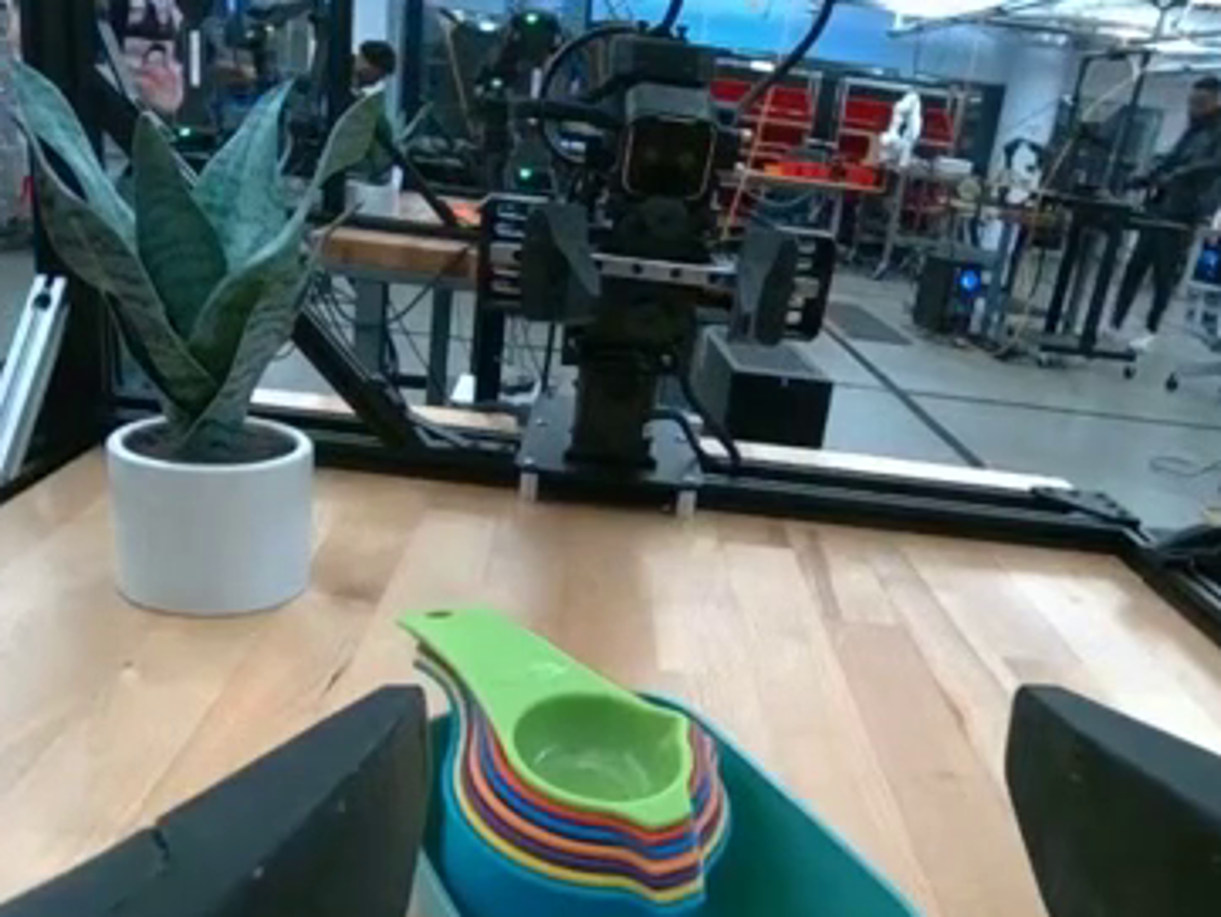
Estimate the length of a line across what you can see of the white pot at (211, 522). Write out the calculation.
Physical size ≈ 8.7 cm
Edge pixels: (117, 514), (310, 520)
Size in the image = sqrt((310 - 117)^2 + (520 - 514)^2) = 193 px
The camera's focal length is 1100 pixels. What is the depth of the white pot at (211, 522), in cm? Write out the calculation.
Depth = focal length * physical size / size in the image = 1100 * 8.7 / 193 = 49.6 cm
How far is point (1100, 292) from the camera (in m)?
4.919
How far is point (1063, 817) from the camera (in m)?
0.095
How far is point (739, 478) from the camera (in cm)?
77.3
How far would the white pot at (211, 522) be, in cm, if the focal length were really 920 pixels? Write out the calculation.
Depth = focal length * physical size / size in the image = 920 * 8.7 / 193 = 41.5 cm
